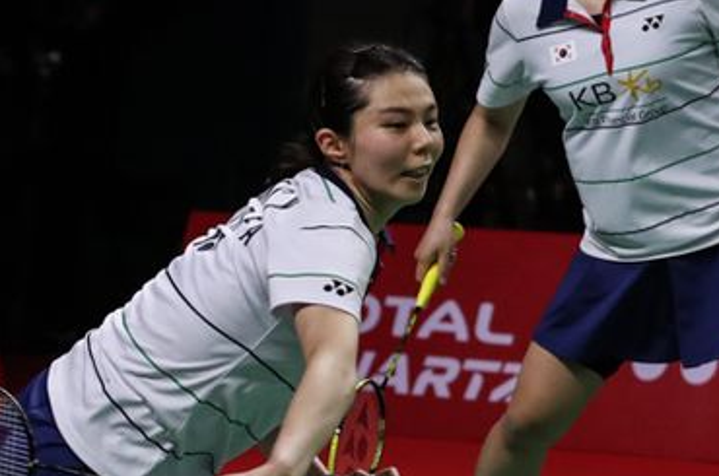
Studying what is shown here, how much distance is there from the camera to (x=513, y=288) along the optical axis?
22180 mm

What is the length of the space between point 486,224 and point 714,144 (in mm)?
19721

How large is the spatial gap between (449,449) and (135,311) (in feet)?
40.7

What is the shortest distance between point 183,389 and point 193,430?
0.11 m

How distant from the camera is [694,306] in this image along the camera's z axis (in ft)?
39.2

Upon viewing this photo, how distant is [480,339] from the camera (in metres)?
22.1

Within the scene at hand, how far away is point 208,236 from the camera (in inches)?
373

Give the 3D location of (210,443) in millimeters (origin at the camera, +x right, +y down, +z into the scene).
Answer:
(-260, 361, 9353)

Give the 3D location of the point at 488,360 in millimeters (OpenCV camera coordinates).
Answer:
(533, 505, 22007)

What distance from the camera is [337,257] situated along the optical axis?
8767 mm

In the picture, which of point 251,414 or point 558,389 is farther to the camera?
point 558,389

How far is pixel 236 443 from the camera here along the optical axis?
30.9ft

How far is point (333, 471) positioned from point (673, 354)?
2850 millimetres

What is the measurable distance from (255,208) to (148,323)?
0.90ft

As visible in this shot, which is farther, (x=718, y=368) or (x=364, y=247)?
(x=718, y=368)

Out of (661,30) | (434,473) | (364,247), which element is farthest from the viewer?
(434,473)

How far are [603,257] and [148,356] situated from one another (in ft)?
10.4

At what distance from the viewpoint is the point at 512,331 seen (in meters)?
22.0

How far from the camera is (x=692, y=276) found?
1194 centimetres

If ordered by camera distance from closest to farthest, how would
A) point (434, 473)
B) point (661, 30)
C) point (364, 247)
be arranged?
point (364, 247)
point (661, 30)
point (434, 473)

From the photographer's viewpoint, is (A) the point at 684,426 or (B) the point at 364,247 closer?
(B) the point at 364,247

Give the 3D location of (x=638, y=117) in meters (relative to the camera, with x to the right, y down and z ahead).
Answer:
(0.62, -0.27, 11.86)

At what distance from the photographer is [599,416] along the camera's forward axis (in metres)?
21.7
